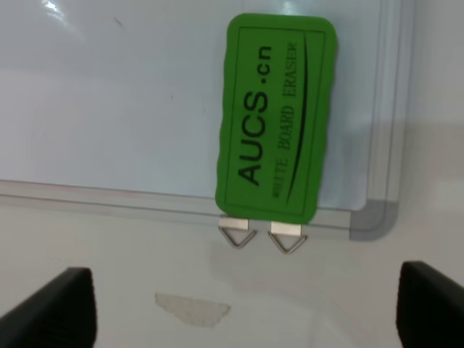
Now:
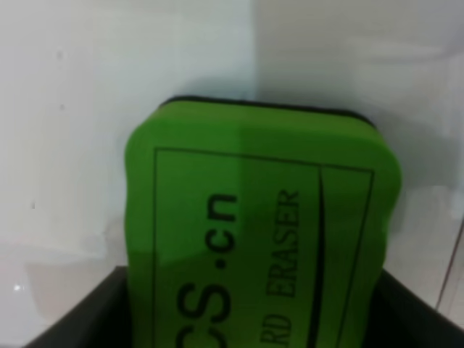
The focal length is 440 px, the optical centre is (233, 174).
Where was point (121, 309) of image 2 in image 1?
on the gripper
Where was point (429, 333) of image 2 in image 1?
on the gripper
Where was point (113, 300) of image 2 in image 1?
on the gripper
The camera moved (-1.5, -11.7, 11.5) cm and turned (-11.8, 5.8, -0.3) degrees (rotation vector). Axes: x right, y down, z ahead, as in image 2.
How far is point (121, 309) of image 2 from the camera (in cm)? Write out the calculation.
Same point in image 1: it moves with the camera, so can't triangulate
Depth by eye: about 10.1 cm
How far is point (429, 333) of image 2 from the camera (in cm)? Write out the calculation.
Same point in image 1: it moves with the camera, so can't triangulate
Depth by eye: about 8.2 cm
